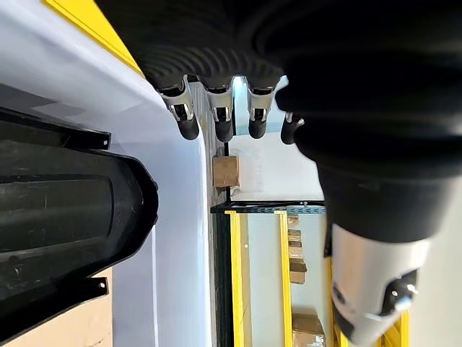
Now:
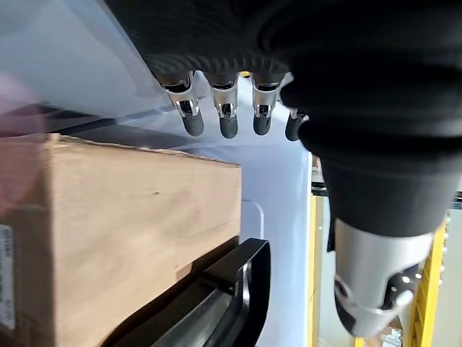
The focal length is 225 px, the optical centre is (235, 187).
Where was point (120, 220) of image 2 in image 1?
out of view
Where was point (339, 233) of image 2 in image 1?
on the gripper
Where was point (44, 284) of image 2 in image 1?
out of view
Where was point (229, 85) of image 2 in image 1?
moved
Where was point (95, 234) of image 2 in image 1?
out of view
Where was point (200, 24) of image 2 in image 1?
on the gripper
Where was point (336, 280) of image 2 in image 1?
on the gripper
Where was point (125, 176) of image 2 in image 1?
out of view
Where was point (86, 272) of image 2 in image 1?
out of view
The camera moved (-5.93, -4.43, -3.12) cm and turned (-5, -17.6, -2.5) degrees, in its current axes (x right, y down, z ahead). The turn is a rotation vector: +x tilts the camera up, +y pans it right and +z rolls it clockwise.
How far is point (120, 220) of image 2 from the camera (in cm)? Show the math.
In image 1: out of view, so can't triangulate
Estimated depth ~ 16.7 cm
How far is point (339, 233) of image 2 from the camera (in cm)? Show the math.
In image 1: it moves with the camera, so can't triangulate
Estimated depth ~ 6.8 cm
